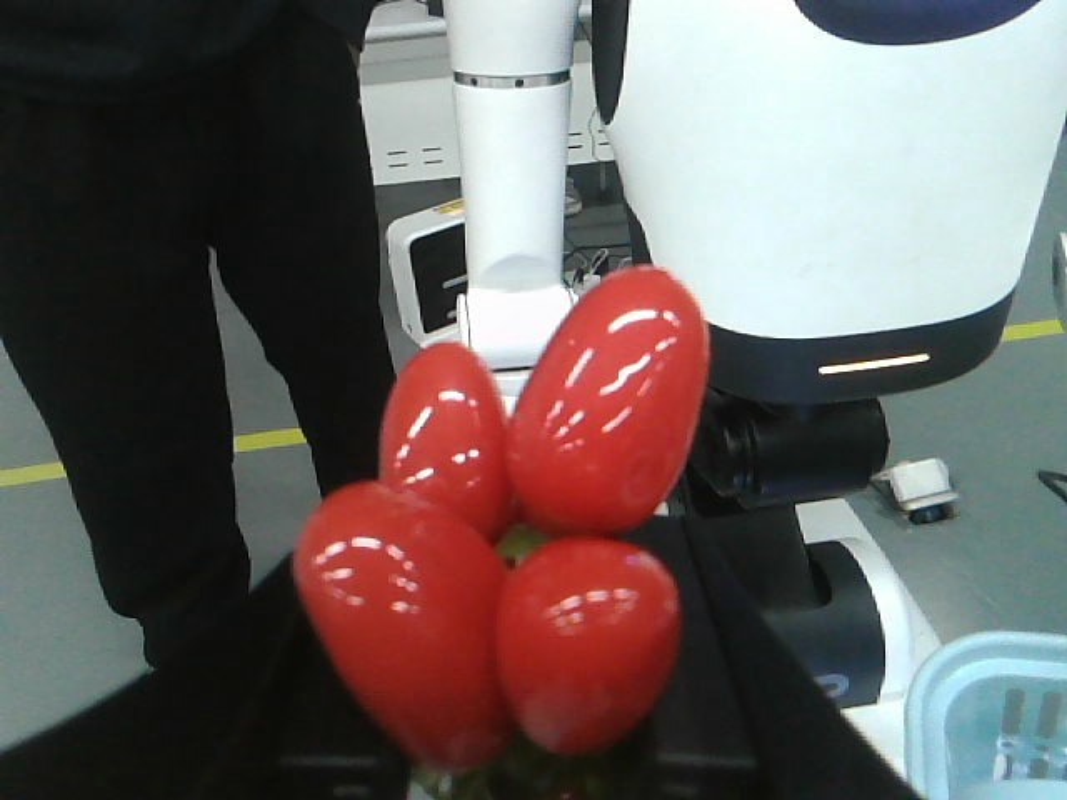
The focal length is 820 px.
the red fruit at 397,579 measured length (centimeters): 3.1
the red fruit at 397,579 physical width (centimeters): 1.8
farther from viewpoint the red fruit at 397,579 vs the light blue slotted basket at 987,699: light blue slotted basket
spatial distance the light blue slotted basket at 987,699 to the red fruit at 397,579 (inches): 16.7
